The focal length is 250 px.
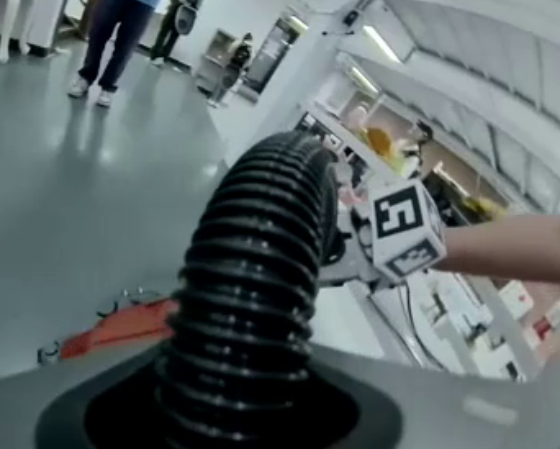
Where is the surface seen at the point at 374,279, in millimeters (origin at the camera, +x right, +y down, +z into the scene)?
(107, 61, 281)

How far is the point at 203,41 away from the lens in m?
3.709

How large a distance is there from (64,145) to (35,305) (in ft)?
2.839

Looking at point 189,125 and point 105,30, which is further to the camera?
point 189,125

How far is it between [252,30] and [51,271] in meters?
5.185

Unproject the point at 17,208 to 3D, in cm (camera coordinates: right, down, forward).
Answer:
(-89.5, -4.9, 54.6)

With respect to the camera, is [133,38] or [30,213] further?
[133,38]

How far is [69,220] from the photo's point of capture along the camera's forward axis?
685 mm

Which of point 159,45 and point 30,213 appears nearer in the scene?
point 30,213

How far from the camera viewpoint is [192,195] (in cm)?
130.7

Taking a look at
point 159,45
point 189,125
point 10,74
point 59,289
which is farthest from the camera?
point 159,45

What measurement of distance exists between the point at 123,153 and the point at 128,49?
0.832 metres

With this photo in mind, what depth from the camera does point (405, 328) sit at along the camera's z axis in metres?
0.943

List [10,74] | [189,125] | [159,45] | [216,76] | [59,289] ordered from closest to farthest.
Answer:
[59,289], [10,74], [189,125], [159,45], [216,76]

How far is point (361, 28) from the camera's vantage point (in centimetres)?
132.3

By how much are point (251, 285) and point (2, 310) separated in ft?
2.592

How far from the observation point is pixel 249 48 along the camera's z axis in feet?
12.184

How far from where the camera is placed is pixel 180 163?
1473 millimetres

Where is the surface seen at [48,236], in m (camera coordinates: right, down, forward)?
(-0.759, 0.050, 0.589)

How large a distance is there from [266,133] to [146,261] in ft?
4.026

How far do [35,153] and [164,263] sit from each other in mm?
802

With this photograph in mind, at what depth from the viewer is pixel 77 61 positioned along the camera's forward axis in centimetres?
156.9

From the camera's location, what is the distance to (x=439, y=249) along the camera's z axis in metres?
0.259
